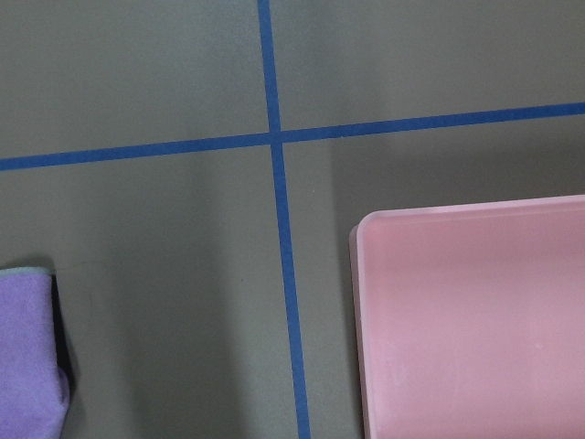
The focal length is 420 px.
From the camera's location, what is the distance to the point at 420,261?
35.9 cm

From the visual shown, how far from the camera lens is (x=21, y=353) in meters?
0.327

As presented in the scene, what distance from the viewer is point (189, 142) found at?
36.1cm

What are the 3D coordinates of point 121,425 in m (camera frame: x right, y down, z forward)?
(-0.147, 0.176, 0.358)

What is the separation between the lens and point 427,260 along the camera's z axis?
1.179 ft

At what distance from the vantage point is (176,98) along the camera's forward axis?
36.1cm

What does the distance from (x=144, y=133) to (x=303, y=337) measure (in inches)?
8.64

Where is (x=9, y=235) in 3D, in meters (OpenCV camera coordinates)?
(-0.241, 0.015, 0.358)

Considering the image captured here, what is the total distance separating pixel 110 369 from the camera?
1.177 ft

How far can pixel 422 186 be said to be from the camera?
0.363 meters

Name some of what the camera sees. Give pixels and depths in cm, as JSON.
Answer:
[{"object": "pink bin", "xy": [476, 310], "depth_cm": 35.9}]

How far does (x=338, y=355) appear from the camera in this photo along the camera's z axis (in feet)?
1.184

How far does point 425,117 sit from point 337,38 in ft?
0.332

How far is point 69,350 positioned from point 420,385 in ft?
0.985

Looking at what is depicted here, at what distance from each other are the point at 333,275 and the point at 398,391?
113 mm
